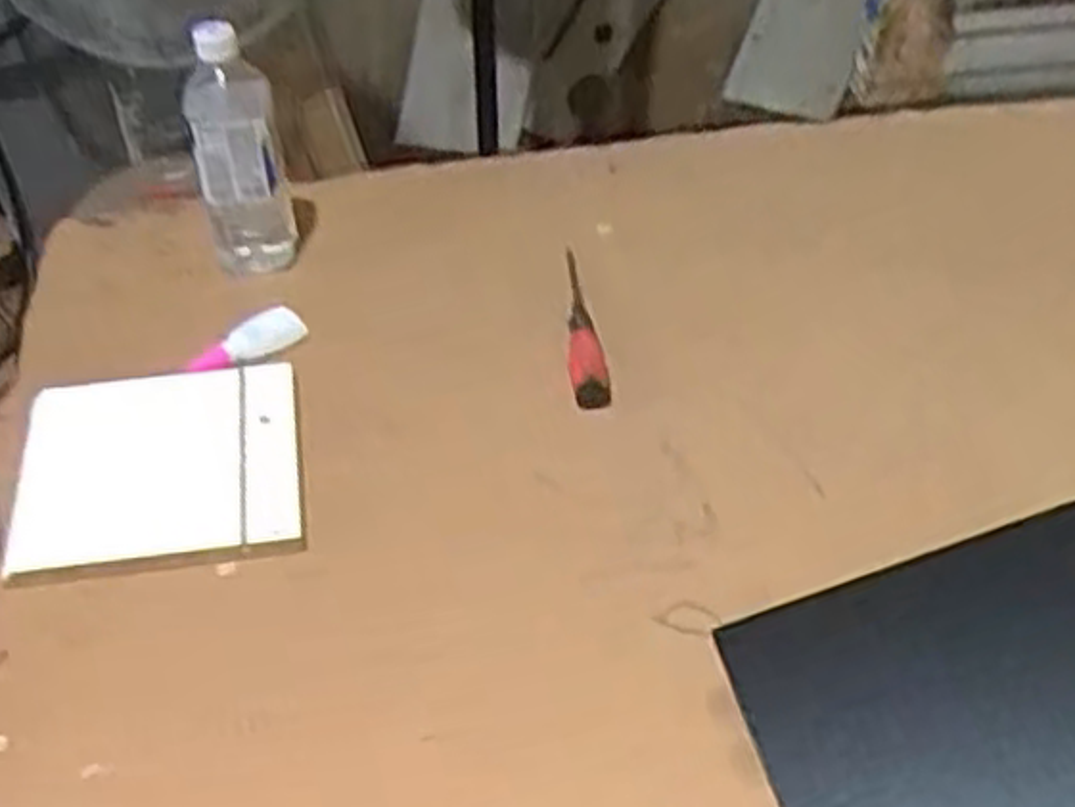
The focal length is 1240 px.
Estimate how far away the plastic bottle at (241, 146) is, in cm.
99.7
